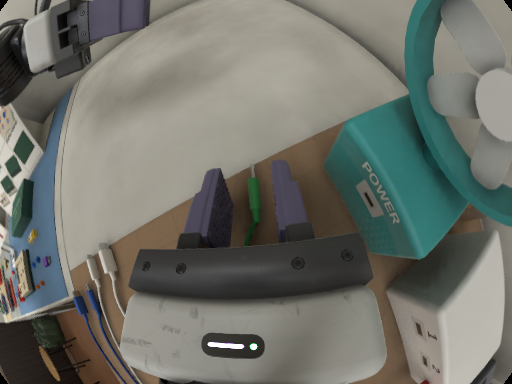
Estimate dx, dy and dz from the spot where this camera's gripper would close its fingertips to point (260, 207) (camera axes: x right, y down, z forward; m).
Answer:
(0.007, 0.017, 0.017)

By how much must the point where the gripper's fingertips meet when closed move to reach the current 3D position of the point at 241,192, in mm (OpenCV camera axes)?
(-8, 5, 29)

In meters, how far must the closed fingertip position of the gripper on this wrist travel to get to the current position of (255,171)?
0.035

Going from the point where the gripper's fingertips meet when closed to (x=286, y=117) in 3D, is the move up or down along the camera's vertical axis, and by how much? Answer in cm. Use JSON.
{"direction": "up", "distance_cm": 6.9}

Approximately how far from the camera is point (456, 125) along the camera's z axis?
12.7 cm

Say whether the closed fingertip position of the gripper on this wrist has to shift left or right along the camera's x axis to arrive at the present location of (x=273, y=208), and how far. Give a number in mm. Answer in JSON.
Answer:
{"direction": "right", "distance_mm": 18}

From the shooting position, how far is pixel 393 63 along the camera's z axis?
0.174m

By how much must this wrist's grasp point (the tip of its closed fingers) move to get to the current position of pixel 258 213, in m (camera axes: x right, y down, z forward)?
(0.006, 0.021, 0.016)

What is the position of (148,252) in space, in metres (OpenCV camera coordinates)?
(-0.047, 0.027, 0.071)

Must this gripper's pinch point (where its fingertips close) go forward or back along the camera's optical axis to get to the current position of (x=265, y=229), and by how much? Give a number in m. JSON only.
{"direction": "forward", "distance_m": 0.020}

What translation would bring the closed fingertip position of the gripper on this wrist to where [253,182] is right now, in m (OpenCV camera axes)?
(0.002, -0.003, 0.021)

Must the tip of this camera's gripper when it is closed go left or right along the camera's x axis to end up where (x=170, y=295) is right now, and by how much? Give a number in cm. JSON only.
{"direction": "left", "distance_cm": 2.8}

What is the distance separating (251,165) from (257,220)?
0.047m

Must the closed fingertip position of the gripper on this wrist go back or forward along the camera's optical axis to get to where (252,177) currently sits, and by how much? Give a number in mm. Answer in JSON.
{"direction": "forward", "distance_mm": 25}

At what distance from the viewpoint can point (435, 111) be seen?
0.063 meters

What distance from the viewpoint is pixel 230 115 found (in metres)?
0.184

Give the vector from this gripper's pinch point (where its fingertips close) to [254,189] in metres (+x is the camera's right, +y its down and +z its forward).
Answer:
(0.003, 0.003, 0.019)

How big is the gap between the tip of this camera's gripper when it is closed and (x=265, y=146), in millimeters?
55
